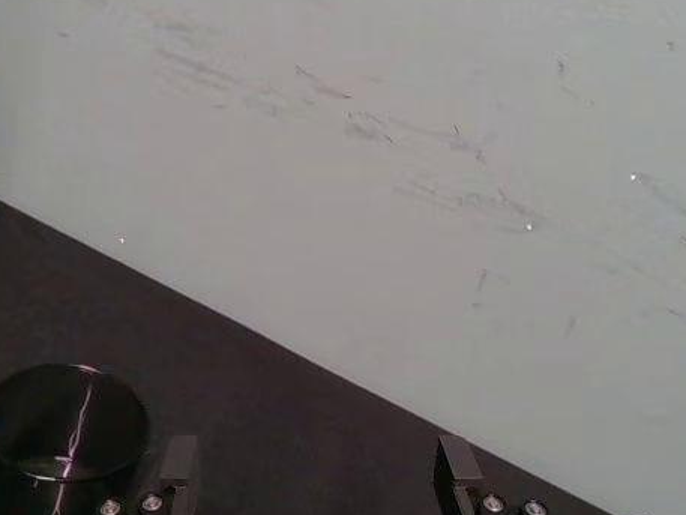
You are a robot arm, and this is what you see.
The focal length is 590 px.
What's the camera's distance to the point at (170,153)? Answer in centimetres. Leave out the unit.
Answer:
42.7
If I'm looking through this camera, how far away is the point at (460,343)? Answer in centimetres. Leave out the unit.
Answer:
41.7
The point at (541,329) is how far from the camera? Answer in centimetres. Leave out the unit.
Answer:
39.8
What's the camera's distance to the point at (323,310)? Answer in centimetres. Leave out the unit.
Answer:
43.6
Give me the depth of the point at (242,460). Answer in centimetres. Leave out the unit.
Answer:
32.5
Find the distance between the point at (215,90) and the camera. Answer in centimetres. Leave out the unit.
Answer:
40.5
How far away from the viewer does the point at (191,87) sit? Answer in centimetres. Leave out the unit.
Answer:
40.8
